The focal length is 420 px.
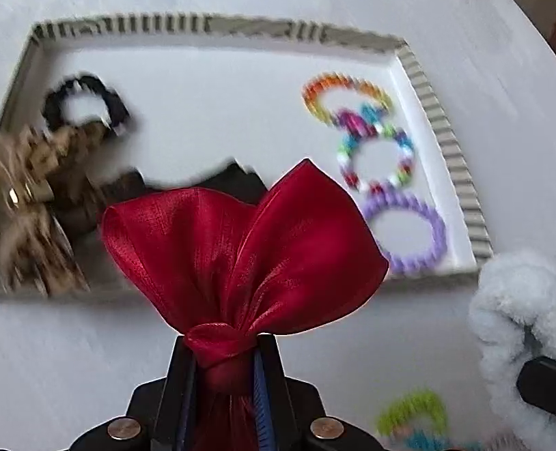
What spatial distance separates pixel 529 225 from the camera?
0.339 meters

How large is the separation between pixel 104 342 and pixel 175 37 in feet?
0.828

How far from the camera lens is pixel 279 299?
0.119 meters

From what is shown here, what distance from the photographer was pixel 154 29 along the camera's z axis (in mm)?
314

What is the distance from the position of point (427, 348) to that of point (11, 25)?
17.15 inches

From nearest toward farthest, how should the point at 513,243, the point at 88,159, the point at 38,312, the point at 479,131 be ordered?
the point at 38,312 → the point at 88,159 → the point at 513,243 → the point at 479,131

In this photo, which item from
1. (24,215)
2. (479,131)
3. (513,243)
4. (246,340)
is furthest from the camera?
(479,131)

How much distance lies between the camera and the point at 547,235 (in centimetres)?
33.9

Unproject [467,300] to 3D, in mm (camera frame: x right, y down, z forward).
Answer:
(140, 53, 284)

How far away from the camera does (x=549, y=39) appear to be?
822 millimetres

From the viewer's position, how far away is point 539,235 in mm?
336

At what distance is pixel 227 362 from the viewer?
109 millimetres

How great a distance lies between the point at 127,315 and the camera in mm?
229

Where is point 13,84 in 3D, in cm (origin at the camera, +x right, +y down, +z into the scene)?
(-18.7, -10.5, 24.7)

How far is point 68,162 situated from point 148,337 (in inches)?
4.81

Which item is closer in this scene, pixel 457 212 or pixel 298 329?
pixel 298 329

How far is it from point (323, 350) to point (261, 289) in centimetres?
14.3

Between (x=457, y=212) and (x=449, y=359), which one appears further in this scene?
(x=457, y=212)

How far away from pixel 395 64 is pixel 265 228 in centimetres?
31.9

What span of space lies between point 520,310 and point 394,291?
15.2 cm

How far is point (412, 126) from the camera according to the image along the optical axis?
351 millimetres

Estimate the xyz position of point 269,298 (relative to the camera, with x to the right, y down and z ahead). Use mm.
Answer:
(-2, 21, 118)

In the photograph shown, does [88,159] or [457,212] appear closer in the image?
[88,159]
